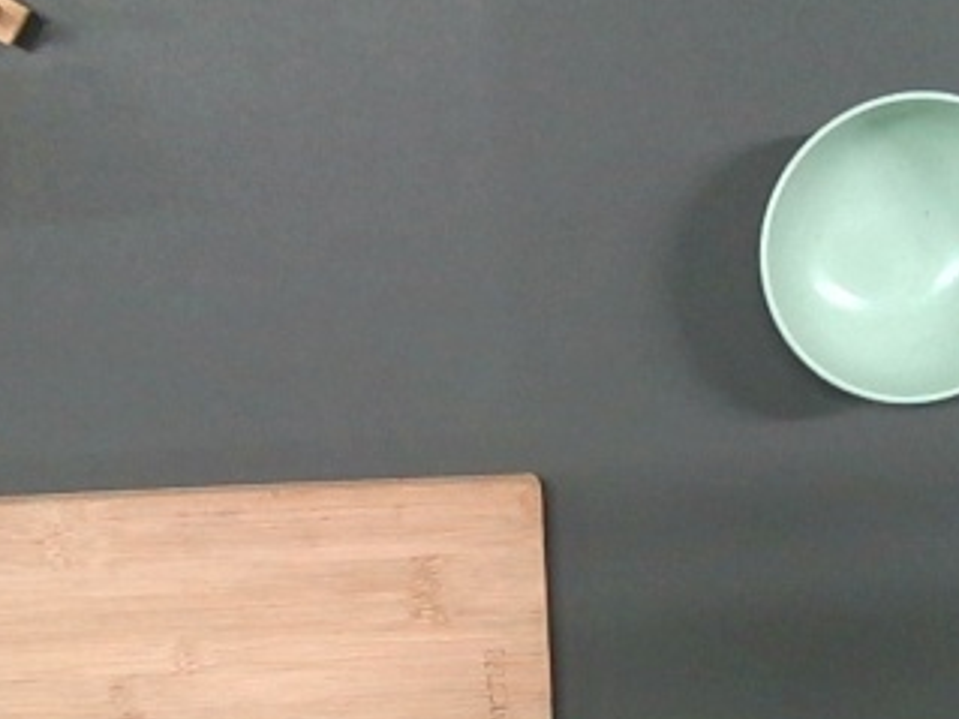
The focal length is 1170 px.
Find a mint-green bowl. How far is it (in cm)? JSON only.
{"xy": [918, 221], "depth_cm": 54.4}
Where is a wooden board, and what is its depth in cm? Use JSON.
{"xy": [296, 693], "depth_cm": 58.3}
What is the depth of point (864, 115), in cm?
50.6
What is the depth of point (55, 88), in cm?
54.8
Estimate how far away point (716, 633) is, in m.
0.591
